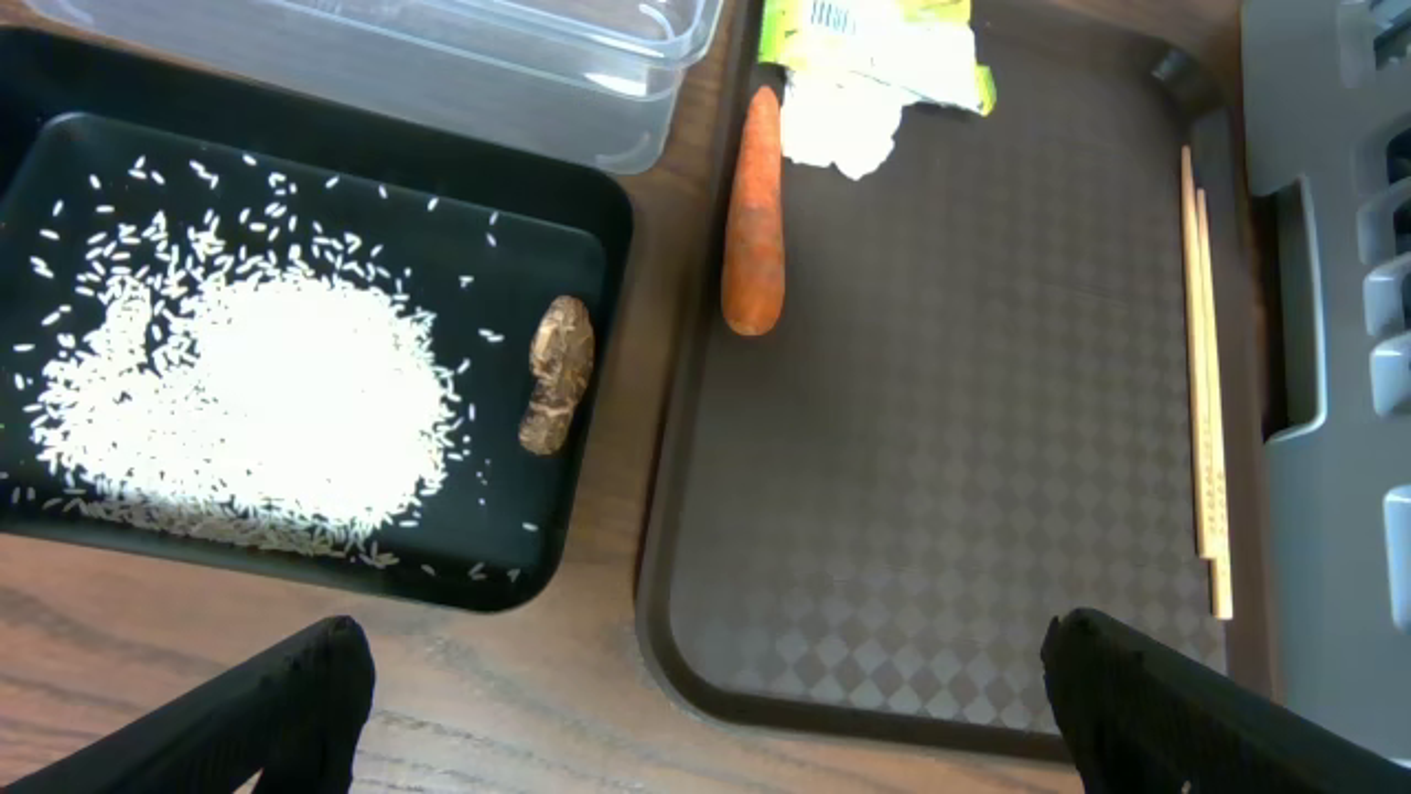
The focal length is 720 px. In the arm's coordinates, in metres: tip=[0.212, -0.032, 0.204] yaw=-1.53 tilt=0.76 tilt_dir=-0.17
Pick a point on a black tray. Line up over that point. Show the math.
Black tray: pixel (100, 106)
Going straight down, the gripper lands at: (605, 621)
Offset right in the image ~ -0.234 m
Offset up in the image ~ 0.216 m
Image right, in the arm's axes = (cos(yaw), sin(yaw)) = (cos(-1.53), sin(-1.53)) = (0.041, -0.999)
Image up, in the arm's axes = (-sin(yaw), cos(yaw)) = (0.999, 0.041)
Move = offset right * image right + offset up * image up = -0.234 * (0.041, -0.999) + 0.216 * (0.999, 0.041) = (0.206, 0.243) m
Target = tip + move = (0.212, -0.032) + (0.206, 0.243) = (0.418, 0.211) m
Length of the move = sqrt(0.206**2 + 0.243**2) = 0.319 m
Already lined up (within 0.02 m)? 0.319 >= 0.02, so no
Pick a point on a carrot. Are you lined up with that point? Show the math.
Carrot: pixel (752, 283)
Going straight down, the gripper lands at: (605, 621)
Offset right in the image ~ 0.056 m
Offset up in the image ~ 0.144 m
Image right, in the arm's axes = (cos(yaw), sin(yaw)) = (cos(-1.53), sin(-1.53)) = (0.041, -0.999)
Image up, in the arm's axes = (-sin(yaw), cos(yaw)) = (0.999, 0.041)
Move = offset right * image right + offset up * image up = 0.056 * (0.041, -0.999) + 0.144 * (0.999, 0.041) = (0.146, -0.050) m
Target = tip + move = (0.212, -0.032) + (0.146, -0.050) = (0.358, -0.082) m
Length of the move = sqrt(0.146**2 + (-0.050)**2) = 0.154 m
Lined up (within 0.02 m)? 0.154 >= 0.02, so no
